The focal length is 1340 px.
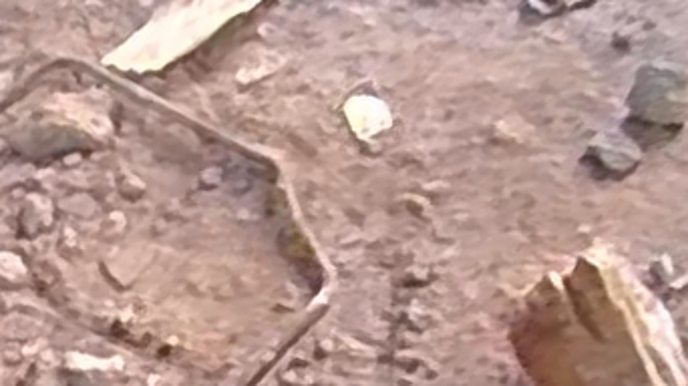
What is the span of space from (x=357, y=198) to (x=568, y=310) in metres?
0.135

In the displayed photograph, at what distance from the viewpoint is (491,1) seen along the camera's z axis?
22.93 inches

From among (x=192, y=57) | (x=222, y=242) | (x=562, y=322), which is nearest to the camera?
(x=562, y=322)

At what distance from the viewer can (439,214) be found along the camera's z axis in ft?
1.629

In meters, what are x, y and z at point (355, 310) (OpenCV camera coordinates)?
(0.004, 0.040, 0.460)

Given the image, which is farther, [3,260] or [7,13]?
[7,13]

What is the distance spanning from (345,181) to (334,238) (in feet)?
0.091

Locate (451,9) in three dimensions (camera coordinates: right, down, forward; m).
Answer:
(0.045, -0.078, 0.580)

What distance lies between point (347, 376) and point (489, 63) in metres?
0.172

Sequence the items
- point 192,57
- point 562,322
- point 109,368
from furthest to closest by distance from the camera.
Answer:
point 192,57
point 109,368
point 562,322

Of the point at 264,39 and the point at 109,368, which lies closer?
the point at 109,368

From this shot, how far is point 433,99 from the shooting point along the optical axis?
0.542m

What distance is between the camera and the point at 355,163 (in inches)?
20.20

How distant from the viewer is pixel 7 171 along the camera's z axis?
0.507 m

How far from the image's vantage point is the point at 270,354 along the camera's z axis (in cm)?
44.4

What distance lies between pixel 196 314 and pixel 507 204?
12.3 centimetres

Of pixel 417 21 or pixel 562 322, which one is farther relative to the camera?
pixel 417 21

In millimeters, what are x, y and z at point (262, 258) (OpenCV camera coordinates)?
(-29, 23, 477)

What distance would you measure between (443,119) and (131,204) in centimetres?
12.7

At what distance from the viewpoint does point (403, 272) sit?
472mm

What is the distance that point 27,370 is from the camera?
433mm

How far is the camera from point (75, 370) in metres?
0.429

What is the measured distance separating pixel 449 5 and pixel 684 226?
15.6 cm
